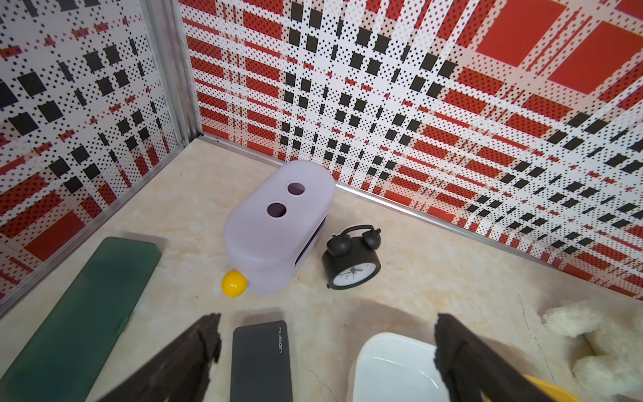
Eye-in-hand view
[INFO] the black case at 260,379 ahead of fingertips along the tool axis (inches): 3.3
[INFO] lateral move to align with the black alarm clock at 349,258 (inches; count right as positive): 1.4
[INFO] the black case at 260,379 L/R of the fingertips: left
[INFO] vertical gripper jog to the black case at 260,379 in wrist frame (inches; positive means down): 8.2
[INFO] the black alarm clock at 349,258 distance along gripper axis (inches): 7.5
